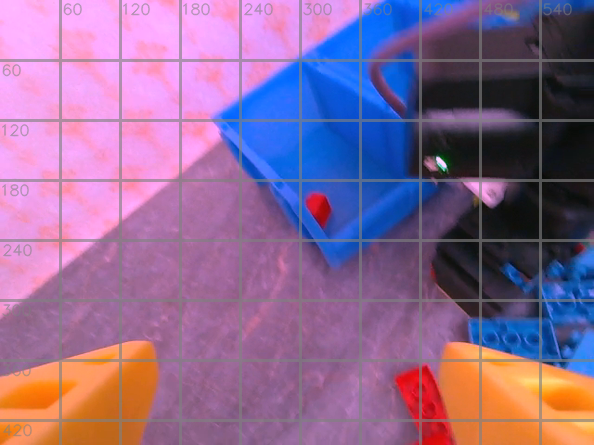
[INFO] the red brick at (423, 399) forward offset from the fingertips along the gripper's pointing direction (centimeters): 14.2
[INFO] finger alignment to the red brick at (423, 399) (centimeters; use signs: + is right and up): [10.7, -19.3]
